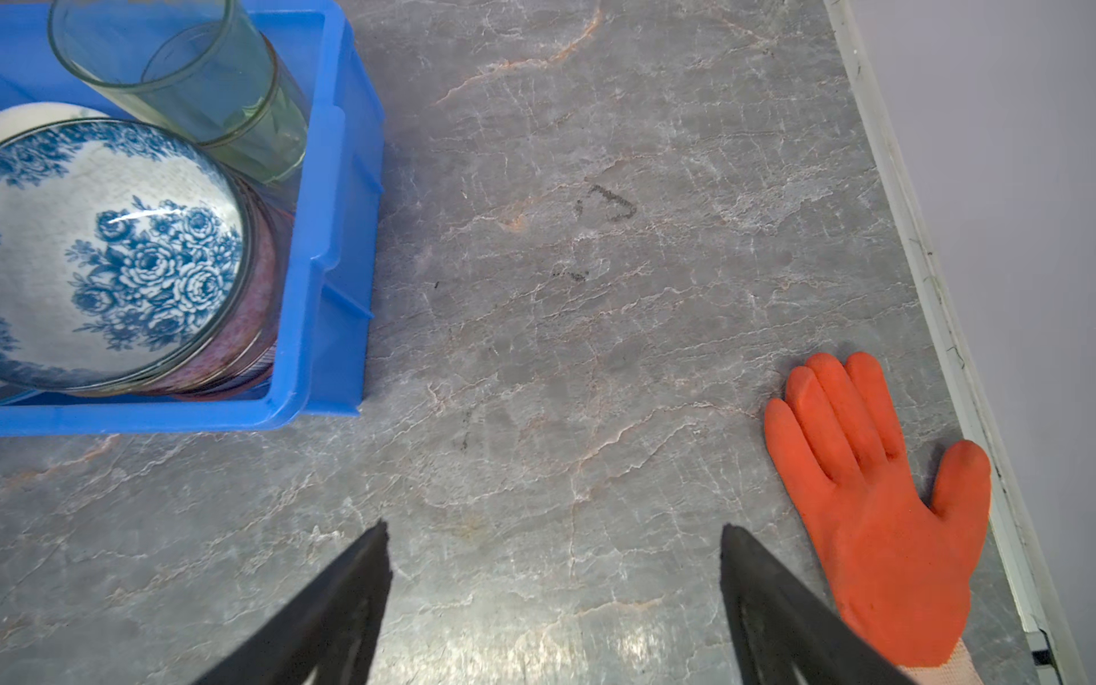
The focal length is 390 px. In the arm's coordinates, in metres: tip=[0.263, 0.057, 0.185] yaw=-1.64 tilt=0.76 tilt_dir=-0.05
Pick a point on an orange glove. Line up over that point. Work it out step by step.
Orange glove: at (899, 550)
Going straight down, the gripper lands at: (553, 489)
Offset right in the picture: about 0.211 m
Offset up in the picture: about -0.033 m
Picture right, in the arm's axes = (cos(yaw), sin(yaw)) = (cos(-1.64), sin(-1.64)) = (-0.069, -0.998)
Picture up, in the arm's axes = (-sin(yaw), cos(yaw)) = (0.998, -0.069)
Move = offset right * picture right + offset up * picture up = 0.211 * (-0.069, -0.998) + (-0.033) * (0.998, -0.069) = (-0.047, -0.208) m
Goal = tip + move = (0.263, 0.057) + (-0.047, -0.208) = (0.216, -0.151) m
Distance to move = sqrt((-0.047)^2 + (-0.208)^2) = 0.213 m
Lined up before the move (within 0.02 m)? 0.213 >= 0.02, so no
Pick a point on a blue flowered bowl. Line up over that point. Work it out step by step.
Blue flowered bowl: at (123, 215)
Going straight down, the gripper lands at: (553, 489)
Offset right in the picture: about -0.227 m
Offset up in the picture: about 0.135 m
Picture right, in the arm's axes = (cos(yaw), sin(yaw)) = (cos(-1.64), sin(-1.64)) = (-0.069, -0.998)
Picture up, in the arm's axes = (-sin(yaw), cos(yaw)) = (0.998, -0.069)
Move = offset right * picture right + offset up * picture up = -0.227 * (-0.069, -0.998) + 0.135 * (0.998, -0.069) = (0.150, 0.217) m
Goal = tip + move = (0.263, 0.057) + (0.150, 0.217) = (0.413, 0.274) m
Distance to move = sqrt(0.150^2 + 0.217^2) = 0.264 m
Lined up before the move (within 0.02 m)? 0.264 >= 0.02, so no
